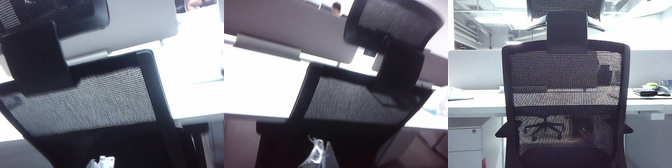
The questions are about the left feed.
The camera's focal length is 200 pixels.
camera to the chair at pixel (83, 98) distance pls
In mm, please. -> 480
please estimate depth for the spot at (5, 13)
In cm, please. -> 45.5
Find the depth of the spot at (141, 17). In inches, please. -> 43.9
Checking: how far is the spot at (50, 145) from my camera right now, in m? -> 0.629
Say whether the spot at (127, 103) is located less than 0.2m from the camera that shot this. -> No
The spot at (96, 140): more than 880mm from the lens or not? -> No
